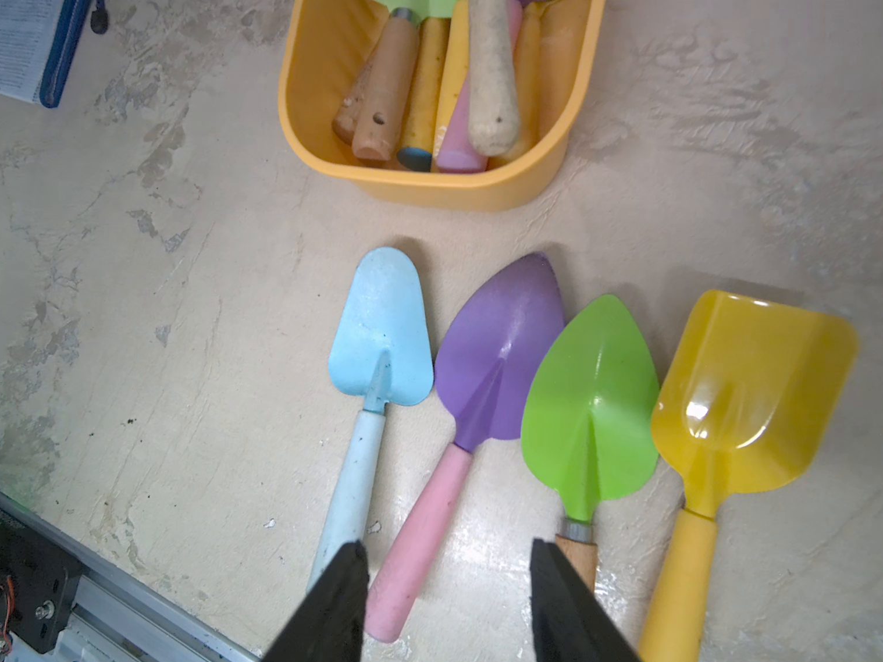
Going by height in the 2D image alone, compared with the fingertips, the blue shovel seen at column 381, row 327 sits higher.
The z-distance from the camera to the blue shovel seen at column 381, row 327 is 0.26 meters.
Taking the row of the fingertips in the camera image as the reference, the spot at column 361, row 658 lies below it.
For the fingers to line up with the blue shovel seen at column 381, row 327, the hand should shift 0.04 meters left.
